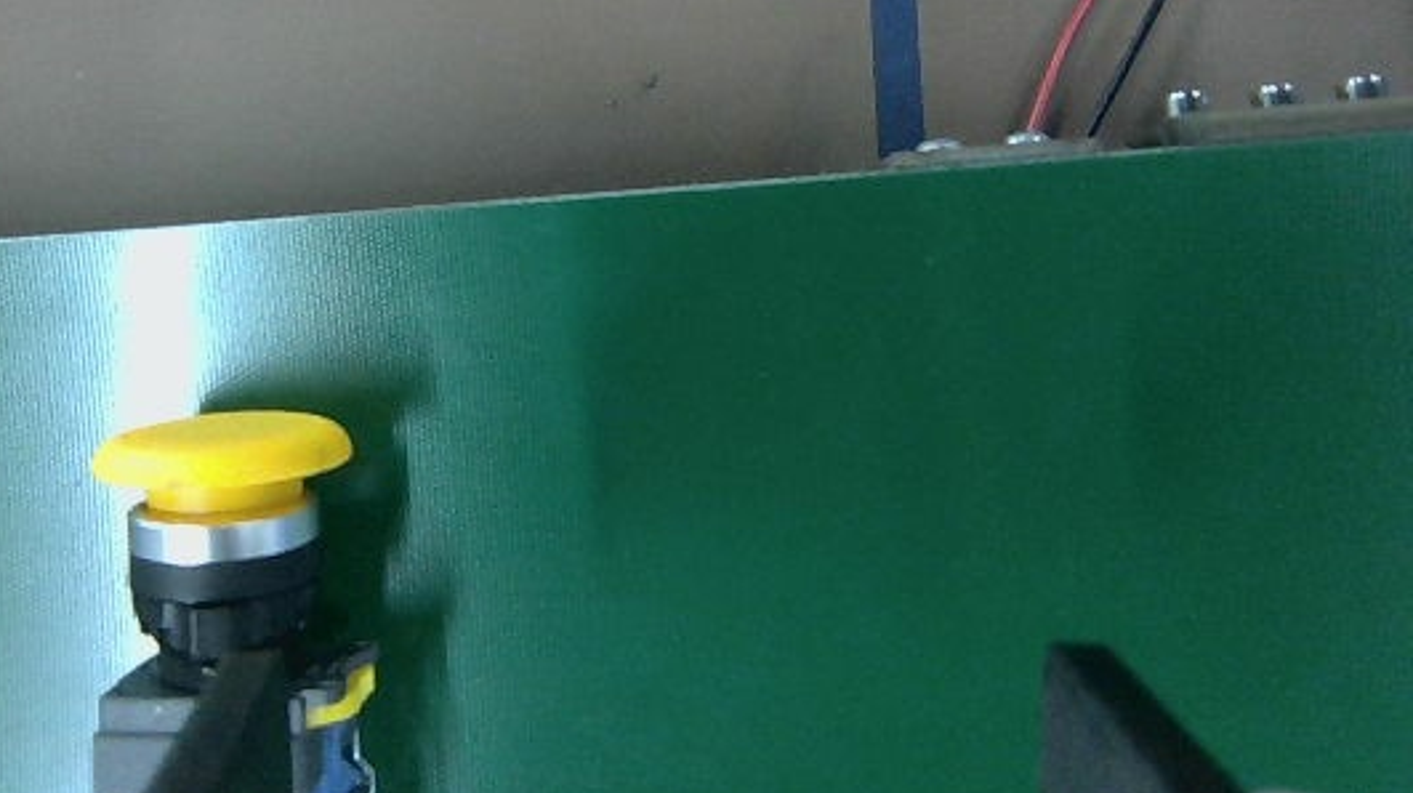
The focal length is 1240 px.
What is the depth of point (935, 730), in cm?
20.0
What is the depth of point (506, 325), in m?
0.21
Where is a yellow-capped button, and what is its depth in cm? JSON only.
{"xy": [208, 469], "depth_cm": 19.6}
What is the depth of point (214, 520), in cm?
19.7
